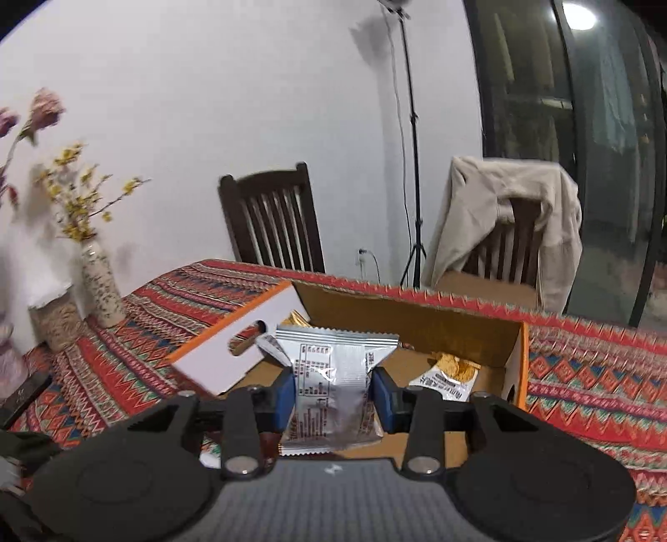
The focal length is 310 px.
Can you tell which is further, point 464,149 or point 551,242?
point 464,149

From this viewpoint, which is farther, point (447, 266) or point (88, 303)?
point (447, 266)

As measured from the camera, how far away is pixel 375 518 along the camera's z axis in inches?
1.64

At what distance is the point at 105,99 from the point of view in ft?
1.54

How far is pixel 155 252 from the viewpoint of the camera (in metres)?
0.71

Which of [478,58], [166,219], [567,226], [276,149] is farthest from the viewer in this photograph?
[478,58]

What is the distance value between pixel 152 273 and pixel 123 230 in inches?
5.70

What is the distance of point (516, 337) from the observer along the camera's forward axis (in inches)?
11.87

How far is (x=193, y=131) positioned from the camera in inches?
28.20

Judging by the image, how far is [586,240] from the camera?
5.082ft

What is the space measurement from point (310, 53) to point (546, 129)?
1367 mm

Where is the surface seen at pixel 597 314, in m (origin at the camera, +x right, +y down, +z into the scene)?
(1.639, 0.084, 1.413)

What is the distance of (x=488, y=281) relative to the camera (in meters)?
1.02

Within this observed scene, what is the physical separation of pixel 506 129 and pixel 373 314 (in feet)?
5.68

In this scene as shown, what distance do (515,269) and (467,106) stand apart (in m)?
0.99

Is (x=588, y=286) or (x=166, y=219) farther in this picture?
(x=588, y=286)

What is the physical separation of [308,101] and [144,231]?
84.9 centimetres

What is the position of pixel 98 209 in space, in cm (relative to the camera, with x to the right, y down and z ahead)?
(-55.3, -21.7, 54.8)

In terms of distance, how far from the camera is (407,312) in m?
0.37

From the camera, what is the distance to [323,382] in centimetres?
13.0

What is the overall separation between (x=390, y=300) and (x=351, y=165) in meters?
1.25

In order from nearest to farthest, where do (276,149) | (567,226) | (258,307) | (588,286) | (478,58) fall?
(258,307)
(567,226)
(276,149)
(478,58)
(588,286)

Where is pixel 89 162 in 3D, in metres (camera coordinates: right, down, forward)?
(-0.568, -0.322, 0.495)
